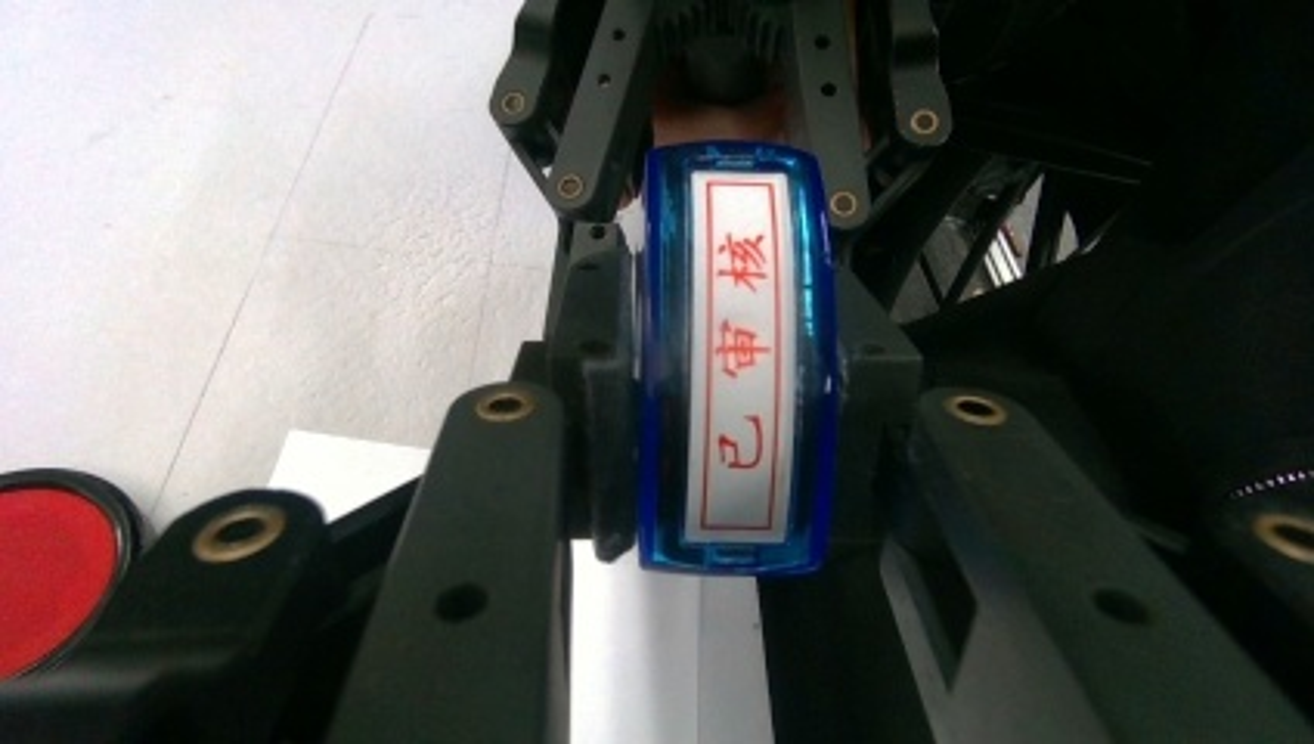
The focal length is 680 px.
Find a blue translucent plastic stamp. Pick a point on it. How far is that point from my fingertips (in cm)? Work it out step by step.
Where the fingertips would meet: pixel (686, 343), depth ≈ 10.8 cm
Blue translucent plastic stamp: pixel (736, 274), depth ≈ 8.7 cm
Ahead = object depth - fingertip depth = 8.7 - 10.8 = -2.1 cm
Right of the fingertips ≈ 0.5 cm
Down from the fingertips ≈ -0.8 cm
Straight-line distance = √(ahead² + right² + down²) = √((-2.1)² + 0.5² + (-0.8)²) = 2.3 cm
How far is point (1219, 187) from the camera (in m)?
0.271
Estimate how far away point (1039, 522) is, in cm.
6.1
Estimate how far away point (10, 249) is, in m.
0.255
